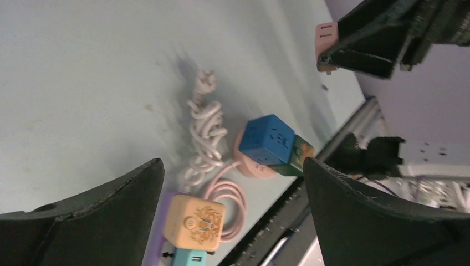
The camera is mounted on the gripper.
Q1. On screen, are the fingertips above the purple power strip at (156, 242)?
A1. Yes.

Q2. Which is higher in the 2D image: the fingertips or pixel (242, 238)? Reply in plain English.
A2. The fingertips are higher in the 2D image.

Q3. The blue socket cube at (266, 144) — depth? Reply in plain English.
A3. The camera depth at the blue socket cube at (266, 144) is 0.35m.

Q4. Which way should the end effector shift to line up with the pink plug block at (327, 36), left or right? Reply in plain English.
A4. To line up with the pink plug block at (327, 36), the gripper must shift right.

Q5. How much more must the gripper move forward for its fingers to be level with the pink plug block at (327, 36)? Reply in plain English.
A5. Moving straight along its axis, the tool tip reaches the level of the pink plug block at (327, 36) after 0.18m.

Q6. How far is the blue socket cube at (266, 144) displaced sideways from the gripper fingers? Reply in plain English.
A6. The arm's lateral step to align the jaws with the blue socket cube at (266, 144) is 0.05m to the right.

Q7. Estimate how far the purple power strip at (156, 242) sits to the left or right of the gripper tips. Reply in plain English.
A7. The off-center distance of the purple power strip at (156, 242) from the gripper centerline is 0.10m to the left.

